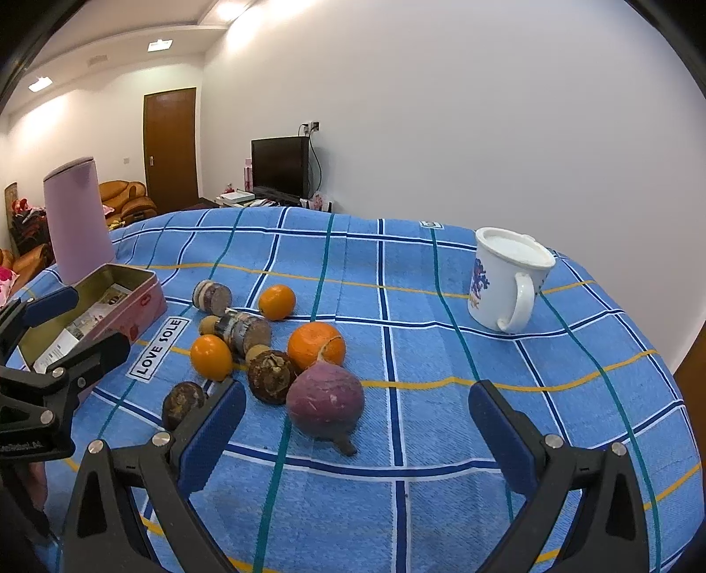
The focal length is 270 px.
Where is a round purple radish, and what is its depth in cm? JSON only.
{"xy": [327, 399], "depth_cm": 14.7}
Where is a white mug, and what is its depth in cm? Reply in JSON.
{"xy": [511, 269], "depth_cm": 23.6}
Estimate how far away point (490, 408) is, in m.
0.09
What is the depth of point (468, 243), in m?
0.37
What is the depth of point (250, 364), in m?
0.18
